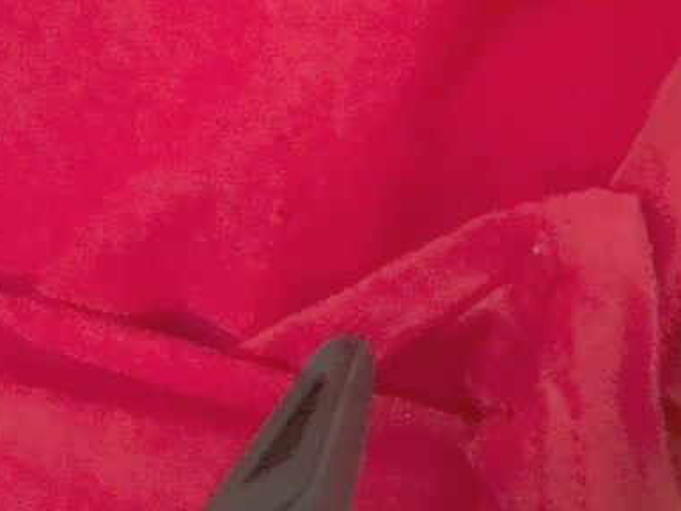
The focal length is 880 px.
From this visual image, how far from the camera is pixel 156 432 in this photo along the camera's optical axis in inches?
5.04

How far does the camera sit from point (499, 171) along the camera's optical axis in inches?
4.60

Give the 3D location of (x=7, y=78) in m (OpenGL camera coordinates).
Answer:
(-0.046, 0.025, -0.135)

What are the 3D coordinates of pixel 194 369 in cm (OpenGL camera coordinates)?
(-1.9, -1.5, -12.7)

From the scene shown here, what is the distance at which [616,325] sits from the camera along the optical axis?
96 millimetres

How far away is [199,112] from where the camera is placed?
127 mm

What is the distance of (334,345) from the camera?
104mm

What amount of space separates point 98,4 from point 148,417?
0.189 feet

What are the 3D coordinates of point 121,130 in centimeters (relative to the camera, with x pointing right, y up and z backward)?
(-3.0, 1.8, -13.1)

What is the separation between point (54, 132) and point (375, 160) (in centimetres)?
4.7

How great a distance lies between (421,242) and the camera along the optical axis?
12.1 cm

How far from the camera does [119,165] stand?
0.131 meters

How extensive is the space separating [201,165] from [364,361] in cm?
4.0

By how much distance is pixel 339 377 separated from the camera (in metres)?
0.099

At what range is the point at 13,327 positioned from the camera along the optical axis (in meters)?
0.134
